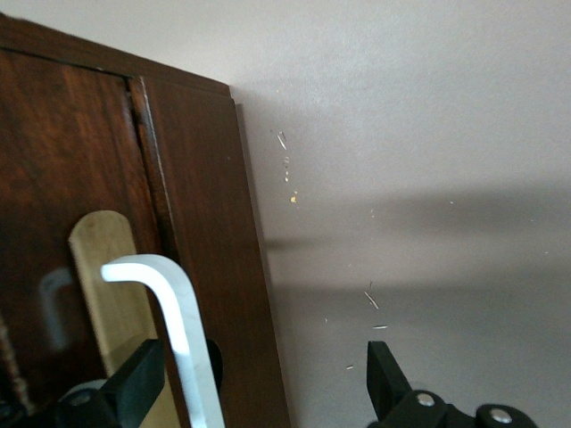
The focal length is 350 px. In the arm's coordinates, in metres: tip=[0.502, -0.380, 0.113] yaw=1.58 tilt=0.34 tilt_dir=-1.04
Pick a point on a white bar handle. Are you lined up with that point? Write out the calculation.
White bar handle: pixel (183, 329)
Where the gripper would land: (321, 255)
Gap right in the picture ≈ -0.022 m
Gap up in the picture ≈ 0.026 m (measured parallel to the ground, though from here the point appears below the landing spot)
Picture right, in the arm's axes = (cos(yaw), sin(yaw)) = (cos(1.58), sin(1.58)) = (-0.009, 1.000)
Picture up, in the arm's axes = (-sin(yaw), cos(yaw)) = (-1.000, -0.009)
Move = gap right * picture right + gap up * picture up = -0.022 * (-0.009, 1.000) + 0.026 * (-1.000, -0.009) = (-0.026, -0.022) m
New position = tip + move = (0.502, -0.380) + (-0.026, -0.022) = (0.476, -0.402) m
Length of the move = sqrt((-0.026)^2 + (-0.022)^2) = 0.034 m
Lined up (within 0.02 m)? 0.034 >= 0.02, so no
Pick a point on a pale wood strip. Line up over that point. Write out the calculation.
Pale wood strip: pixel (106, 237)
Where the gripper would land: (321, 255)
Gap right in the picture ≈ -0.059 m
Gap up in the picture ≈ 0.059 m
Picture right, in the arm's axes = (cos(yaw), sin(yaw)) = (cos(1.58), sin(1.58)) = (-0.009, 1.000)
Picture up, in the arm's axes = (-sin(yaw), cos(yaw)) = (-1.000, -0.009)
Move = gap right * picture right + gap up * picture up = -0.059 * (-0.009, 1.000) + 0.059 * (-1.000, -0.009) = (-0.058, -0.060) m
New position = tip + move = (0.502, -0.380) + (-0.058, -0.060) = (0.444, -0.440) m
Length of the move = sqrt((-0.058)^2 + (-0.060)^2) = 0.083 m
Lined up already (within 0.02 m)? 0.083 >= 0.02, so no
